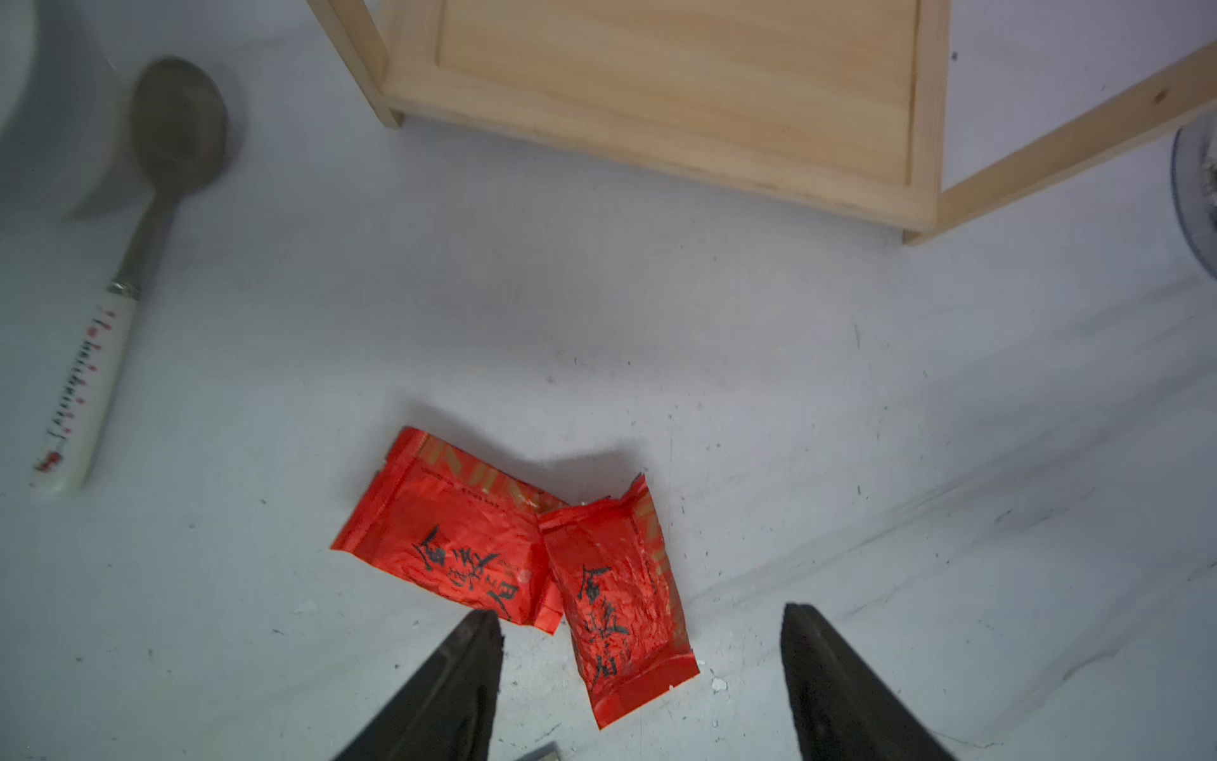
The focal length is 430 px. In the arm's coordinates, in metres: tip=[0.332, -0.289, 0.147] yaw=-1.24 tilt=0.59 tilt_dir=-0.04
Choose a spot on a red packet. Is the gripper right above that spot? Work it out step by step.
Red packet: pixel (441, 524)
Spot straight below the gripper: (574, 520)
Gap right in the image ≈ -0.057 m
Gap up in the image ≈ 0.000 m
Image right, in the arm's axes = (cos(yaw), sin(yaw)) = (cos(-1.24), sin(-1.24)) = (0.325, -0.946)
Image up, in the arm's axes = (-sin(yaw), cos(yaw)) = (0.946, 0.325)
Move = gap right × image right + gap up × image up = -0.057 × (0.325, -0.946) + 0.000 × (0.946, 0.325) = (-0.019, 0.054) m
New position = tip + move = (0.332, -0.289) + (-0.019, 0.054) = (0.313, -0.235) m
Length of the move = √((-0.019)² + 0.054²) = 0.057 m
Lined up (within 0.02 m)? 0.057 ≥ 0.02, so no
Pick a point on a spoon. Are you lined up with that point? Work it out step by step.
Spoon: pixel (179, 117)
Spot straight below the gripper: (574, 520)
Gap right in the image ≈ -0.166 m
Gap up in the image ≈ 0.161 m
Image right, in the arm's axes = (cos(yaw), sin(yaw)) = (cos(-1.24), sin(-1.24)) = (0.325, -0.946)
Image up, in the arm's axes = (-sin(yaw), cos(yaw)) = (0.946, 0.325)
Move = gap right × image right + gap up × image up = -0.166 × (0.325, -0.946) + 0.161 × (0.946, 0.325) = (0.098, 0.209) m
New position = tip + move = (0.332, -0.289) + (0.098, 0.209) = (0.430, -0.080) m
Length of the move = √(0.098² + 0.209²) = 0.231 m
Lined up (within 0.02 m)? 0.231 ≥ 0.02, so no
